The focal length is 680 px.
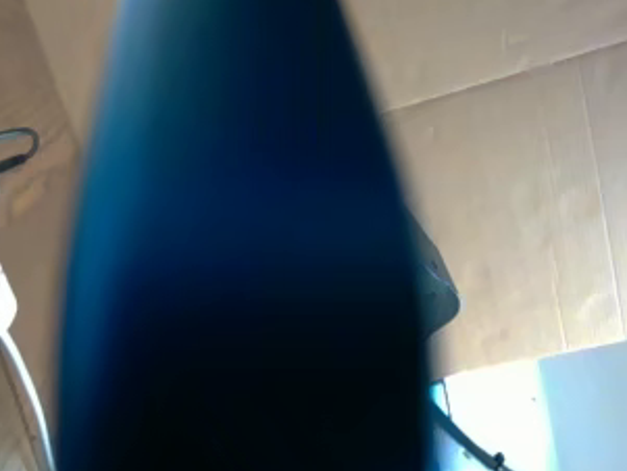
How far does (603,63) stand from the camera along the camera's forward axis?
0.868 m

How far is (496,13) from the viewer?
84.8 cm

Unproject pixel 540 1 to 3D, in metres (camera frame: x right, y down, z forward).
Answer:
(0.261, -0.276, 0.844)

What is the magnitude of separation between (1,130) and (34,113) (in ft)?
0.365

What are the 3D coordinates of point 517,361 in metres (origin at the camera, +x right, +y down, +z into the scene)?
(0.276, 0.175, 0.990)

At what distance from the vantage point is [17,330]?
24.09 inches

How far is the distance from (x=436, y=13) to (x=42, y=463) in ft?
2.195

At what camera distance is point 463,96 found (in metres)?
0.878

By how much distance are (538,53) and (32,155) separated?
61.6 cm

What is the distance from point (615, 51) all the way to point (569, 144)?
0.118 metres

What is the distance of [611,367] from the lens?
349.5cm

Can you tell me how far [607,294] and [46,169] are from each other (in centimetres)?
74.2

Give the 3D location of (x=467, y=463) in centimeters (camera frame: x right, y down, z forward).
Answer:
(7.7, 11.7, 36.4)

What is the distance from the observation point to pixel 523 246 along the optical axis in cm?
93.9

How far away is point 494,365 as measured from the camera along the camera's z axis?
99.1 cm

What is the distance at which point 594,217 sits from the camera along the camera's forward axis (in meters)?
0.927

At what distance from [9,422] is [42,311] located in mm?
144

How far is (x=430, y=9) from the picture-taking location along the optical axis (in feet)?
2.771
